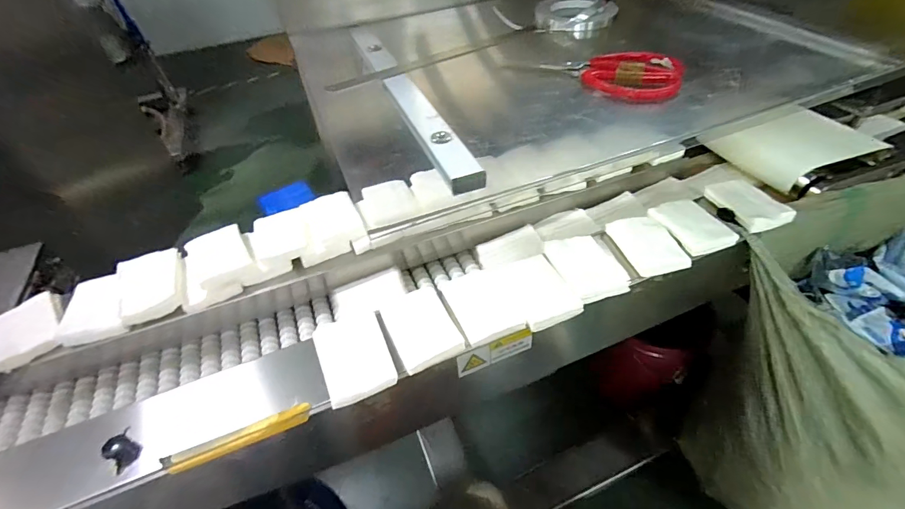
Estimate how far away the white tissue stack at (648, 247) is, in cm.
56.7
